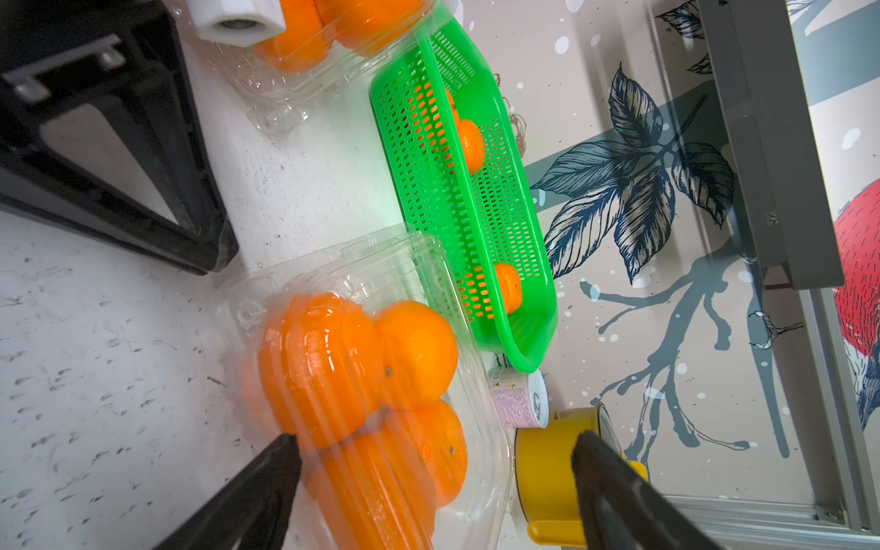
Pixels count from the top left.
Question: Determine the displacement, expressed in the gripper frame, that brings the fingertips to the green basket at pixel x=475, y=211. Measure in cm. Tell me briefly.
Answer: That's 3.1 cm right, 0.9 cm up and 20.9 cm forward.

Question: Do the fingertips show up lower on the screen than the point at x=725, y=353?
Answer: Yes.

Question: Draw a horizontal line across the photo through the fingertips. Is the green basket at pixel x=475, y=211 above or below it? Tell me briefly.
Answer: In the photo, the green basket at pixel x=475, y=211 is above the fingertips.

